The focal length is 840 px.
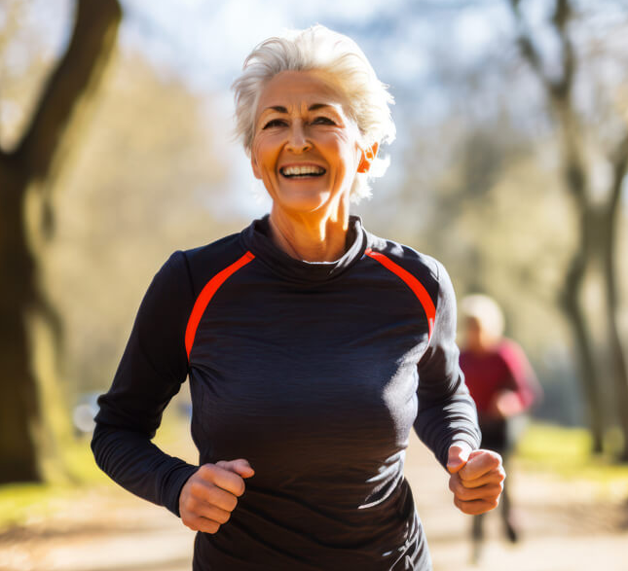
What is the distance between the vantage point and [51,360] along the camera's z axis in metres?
10.8

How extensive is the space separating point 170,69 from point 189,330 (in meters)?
19.0

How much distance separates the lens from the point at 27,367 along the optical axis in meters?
10.4

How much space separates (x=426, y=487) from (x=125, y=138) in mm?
13675

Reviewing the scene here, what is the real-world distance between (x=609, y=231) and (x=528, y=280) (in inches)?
241

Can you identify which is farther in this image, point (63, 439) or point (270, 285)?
point (63, 439)

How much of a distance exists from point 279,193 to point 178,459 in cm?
72

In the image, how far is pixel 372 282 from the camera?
2.16 meters

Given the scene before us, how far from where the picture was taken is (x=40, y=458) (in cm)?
1034

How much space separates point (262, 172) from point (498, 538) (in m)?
6.46

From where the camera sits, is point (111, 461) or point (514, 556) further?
point (514, 556)

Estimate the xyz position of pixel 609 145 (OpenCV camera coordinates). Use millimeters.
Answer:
(5328, -2532, 15196)

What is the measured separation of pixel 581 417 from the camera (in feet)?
111

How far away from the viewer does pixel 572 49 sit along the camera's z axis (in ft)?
48.5

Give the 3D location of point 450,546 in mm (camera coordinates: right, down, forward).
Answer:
(1219, 2335, 7515)

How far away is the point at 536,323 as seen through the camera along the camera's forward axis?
2404 cm

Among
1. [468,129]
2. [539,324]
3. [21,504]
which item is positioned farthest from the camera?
[539,324]

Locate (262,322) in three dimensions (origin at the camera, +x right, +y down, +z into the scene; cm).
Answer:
(-13, 9, 205)

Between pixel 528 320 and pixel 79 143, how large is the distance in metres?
16.0

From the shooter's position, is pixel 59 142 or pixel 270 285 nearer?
pixel 270 285

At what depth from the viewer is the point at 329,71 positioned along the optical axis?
2.20m

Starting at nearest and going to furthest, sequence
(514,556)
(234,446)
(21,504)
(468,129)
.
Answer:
(234,446)
(514,556)
(21,504)
(468,129)

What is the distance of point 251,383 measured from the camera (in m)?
1.97
